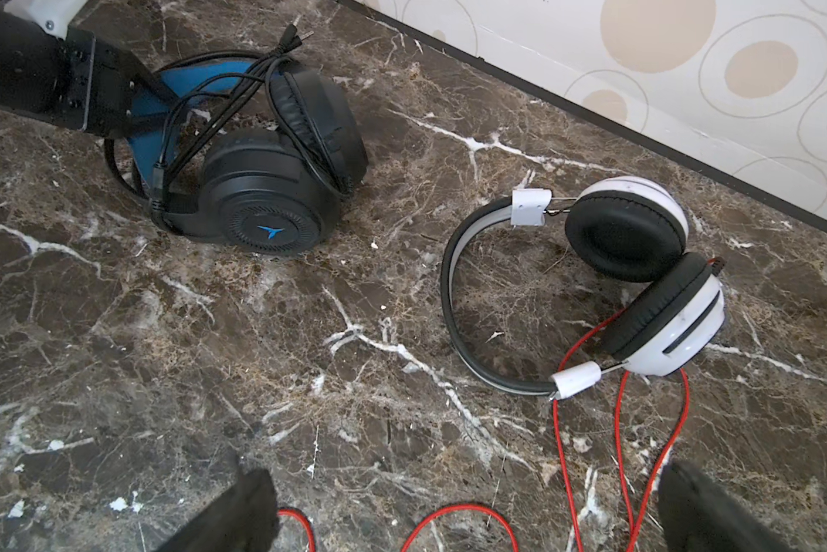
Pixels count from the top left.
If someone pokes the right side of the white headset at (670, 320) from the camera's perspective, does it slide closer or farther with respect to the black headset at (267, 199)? Closer
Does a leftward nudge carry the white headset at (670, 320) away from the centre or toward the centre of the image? Toward the centre
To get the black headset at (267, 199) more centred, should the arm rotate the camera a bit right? No
